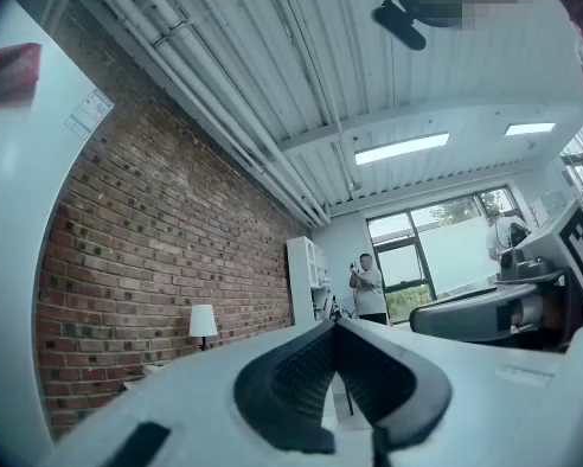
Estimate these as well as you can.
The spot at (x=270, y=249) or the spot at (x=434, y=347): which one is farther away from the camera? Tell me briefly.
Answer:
The spot at (x=270, y=249), by depth.
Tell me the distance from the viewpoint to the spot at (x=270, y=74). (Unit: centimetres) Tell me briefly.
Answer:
141 cm from the camera.
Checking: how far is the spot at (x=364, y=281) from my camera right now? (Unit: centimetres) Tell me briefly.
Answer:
About 232 cm.
